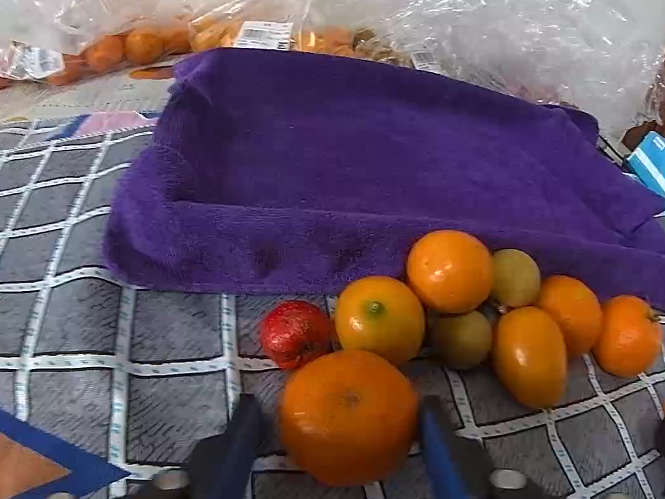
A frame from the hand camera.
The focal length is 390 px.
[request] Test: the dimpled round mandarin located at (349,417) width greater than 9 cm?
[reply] No.
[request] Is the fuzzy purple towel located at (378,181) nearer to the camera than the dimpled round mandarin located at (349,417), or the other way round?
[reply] The dimpled round mandarin is closest.
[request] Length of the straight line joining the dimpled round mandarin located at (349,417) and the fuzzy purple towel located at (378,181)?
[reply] It's about 6.0 in.
